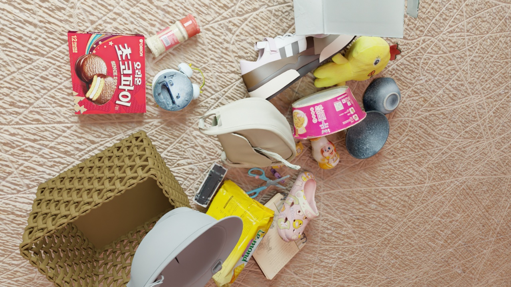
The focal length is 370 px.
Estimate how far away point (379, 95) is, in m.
0.95
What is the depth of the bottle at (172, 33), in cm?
73.0
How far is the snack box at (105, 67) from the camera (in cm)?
71.8
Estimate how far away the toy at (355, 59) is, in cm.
87.8
